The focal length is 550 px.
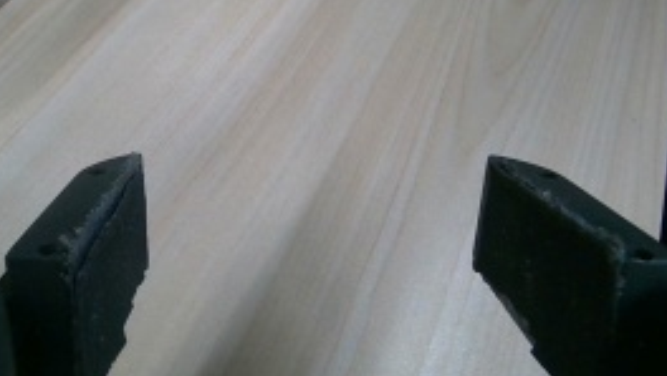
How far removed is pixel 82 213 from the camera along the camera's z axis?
74 mm

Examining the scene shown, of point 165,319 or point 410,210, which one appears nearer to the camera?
point 165,319

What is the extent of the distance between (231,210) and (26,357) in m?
0.09

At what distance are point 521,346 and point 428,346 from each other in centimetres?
2.8

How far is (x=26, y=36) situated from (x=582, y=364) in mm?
167

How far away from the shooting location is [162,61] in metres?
0.17

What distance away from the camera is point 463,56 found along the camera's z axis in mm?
206

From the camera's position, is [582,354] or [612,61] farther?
[612,61]

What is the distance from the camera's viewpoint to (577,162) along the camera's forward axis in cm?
19.8

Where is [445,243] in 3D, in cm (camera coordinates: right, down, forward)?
(3.3, 1.6, 17.0)

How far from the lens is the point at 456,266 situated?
16.8cm

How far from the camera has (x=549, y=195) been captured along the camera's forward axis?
3.38 inches

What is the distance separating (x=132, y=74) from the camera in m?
0.16

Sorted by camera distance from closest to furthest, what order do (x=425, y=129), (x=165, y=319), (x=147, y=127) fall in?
(x=165, y=319) < (x=147, y=127) < (x=425, y=129)

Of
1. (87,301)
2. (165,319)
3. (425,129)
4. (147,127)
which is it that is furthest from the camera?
(425,129)

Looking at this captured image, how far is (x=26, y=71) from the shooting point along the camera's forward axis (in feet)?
0.51

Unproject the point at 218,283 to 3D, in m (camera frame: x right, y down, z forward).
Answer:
(-0.031, 0.026, 0.145)

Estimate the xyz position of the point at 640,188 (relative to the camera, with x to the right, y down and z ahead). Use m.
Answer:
(0.104, 0.000, 0.201)

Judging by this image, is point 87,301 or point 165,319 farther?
point 165,319

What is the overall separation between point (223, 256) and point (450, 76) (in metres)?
0.11

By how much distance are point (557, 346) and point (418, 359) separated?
7.4 centimetres

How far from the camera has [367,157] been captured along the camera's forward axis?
175mm
